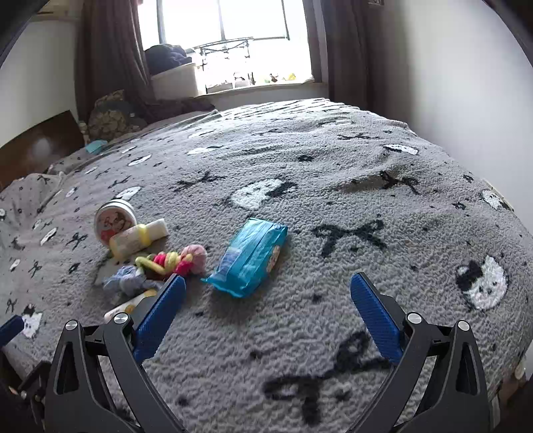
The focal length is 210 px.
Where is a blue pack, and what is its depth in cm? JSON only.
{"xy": [250, 256], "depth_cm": 17.6}
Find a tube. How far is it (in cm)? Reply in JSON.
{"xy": [128, 305], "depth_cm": 14.5}
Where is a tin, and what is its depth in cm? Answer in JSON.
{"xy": [115, 223], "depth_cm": 21.9}
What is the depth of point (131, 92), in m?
1.142
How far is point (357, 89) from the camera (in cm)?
122.8
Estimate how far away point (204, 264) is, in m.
0.191
